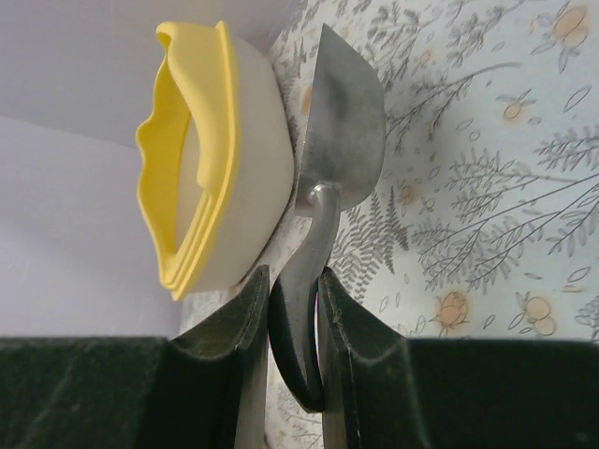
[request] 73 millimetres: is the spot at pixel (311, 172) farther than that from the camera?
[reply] Yes.
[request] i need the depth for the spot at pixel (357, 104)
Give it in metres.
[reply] 0.173 metres.
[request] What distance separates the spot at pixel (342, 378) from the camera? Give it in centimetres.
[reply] 7.1 centimetres.
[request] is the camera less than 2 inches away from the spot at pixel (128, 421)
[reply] Yes.
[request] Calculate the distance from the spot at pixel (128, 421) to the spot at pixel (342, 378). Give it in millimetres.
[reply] 45 millimetres.
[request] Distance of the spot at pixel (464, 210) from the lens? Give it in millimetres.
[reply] 200 millimetres.
